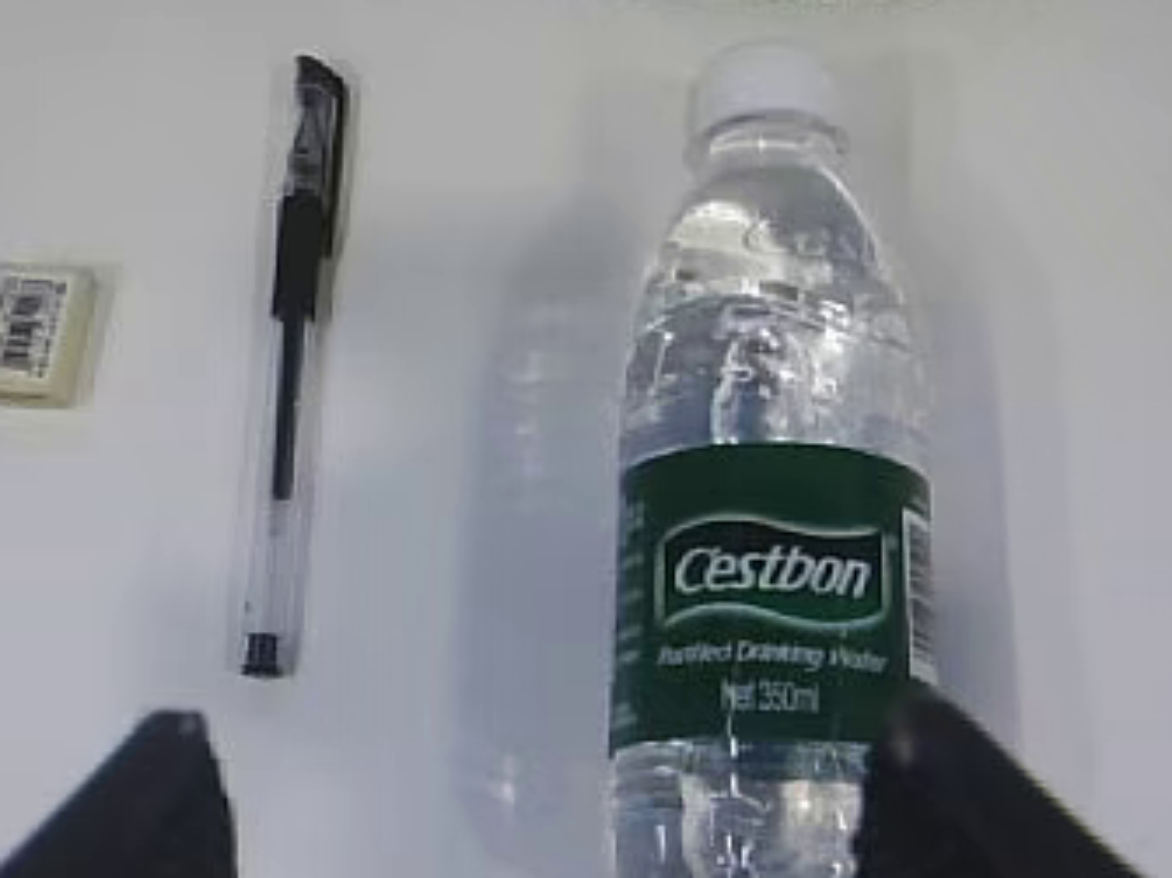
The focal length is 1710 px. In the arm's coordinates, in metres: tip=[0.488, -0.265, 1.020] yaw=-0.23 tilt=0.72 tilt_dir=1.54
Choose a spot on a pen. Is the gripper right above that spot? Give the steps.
Pen: at (292, 358)
Going straight down, the gripper lands at: (695, 825)
Gap right in the picture ≈ -0.093 m
Gap up in the picture ≈ 0.106 m
Picture right, in the arm's axes = (cos(yaw), sin(yaw)) = (cos(-0.23), sin(-0.23)) = (0.974, -0.228)
Picture up, in the arm's axes = (-sin(yaw), cos(yaw)) = (0.228, 0.974)
Move = gap right · picture right + gap up · picture up = -0.093 · (0.974, -0.228) + 0.106 · (0.228, 0.974) = (-0.066, 0.124) m
Target = tip + move = (0.488, -0.265) + (-0.066, 0.124) = (0.422, -0.141) m
Length of the move = √((-0.066)² + 0.124²) = 0.140 m
Lined up (within 0.02 m)? 0.140 ≥ 0.02, so no
